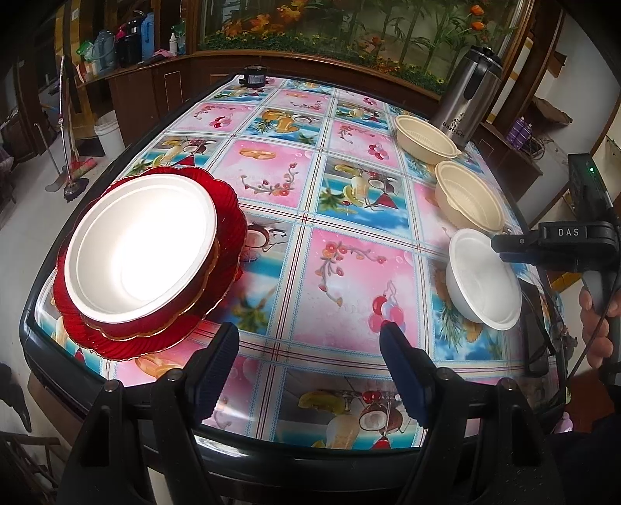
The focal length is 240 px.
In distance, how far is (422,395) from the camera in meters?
0.066

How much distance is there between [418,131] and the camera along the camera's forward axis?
17.43 inches

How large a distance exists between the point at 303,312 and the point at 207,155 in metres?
0.270

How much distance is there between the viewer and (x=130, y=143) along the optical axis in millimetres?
1215

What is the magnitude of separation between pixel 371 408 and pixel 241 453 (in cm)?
11.3

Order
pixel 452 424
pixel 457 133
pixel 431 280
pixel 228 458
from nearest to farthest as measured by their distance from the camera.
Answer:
pixel 452 424, pixel 228 458, pixel 431 280, pixel 457 133

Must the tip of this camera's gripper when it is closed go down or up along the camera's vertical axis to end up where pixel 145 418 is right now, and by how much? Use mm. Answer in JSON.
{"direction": "down", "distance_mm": 23}

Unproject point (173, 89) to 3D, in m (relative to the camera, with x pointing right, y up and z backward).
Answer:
(-0.839, 1.058, -0.994)

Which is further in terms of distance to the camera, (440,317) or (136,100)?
(136,100)

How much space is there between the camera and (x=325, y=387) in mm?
175

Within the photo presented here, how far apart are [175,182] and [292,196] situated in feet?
0.464

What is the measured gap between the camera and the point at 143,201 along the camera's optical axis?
19.5 centimetres

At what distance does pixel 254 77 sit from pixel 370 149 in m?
0.374

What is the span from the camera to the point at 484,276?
26.8 cm

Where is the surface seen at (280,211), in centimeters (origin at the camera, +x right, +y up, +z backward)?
(-3.4, 5.8, -27.0)

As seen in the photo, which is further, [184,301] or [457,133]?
[457,133]

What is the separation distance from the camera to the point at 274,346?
0.619 ft

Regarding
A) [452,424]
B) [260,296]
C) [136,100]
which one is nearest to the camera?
[452,424]

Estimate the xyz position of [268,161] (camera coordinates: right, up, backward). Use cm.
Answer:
(-5.9, 14.2, -31.6)

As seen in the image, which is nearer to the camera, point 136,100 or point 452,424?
point 452,424

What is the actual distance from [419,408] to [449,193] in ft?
1.002

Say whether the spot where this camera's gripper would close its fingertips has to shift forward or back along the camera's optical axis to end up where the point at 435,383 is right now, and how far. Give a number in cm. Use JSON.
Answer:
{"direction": "back", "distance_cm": 6.3}

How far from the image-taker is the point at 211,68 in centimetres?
96.5

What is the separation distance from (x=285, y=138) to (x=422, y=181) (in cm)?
24.3

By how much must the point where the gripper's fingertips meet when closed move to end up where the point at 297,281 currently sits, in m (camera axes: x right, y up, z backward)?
(-0.011, 0.016, -0.095)

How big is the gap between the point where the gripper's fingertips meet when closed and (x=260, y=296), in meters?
0.092

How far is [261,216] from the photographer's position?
10.28 inches
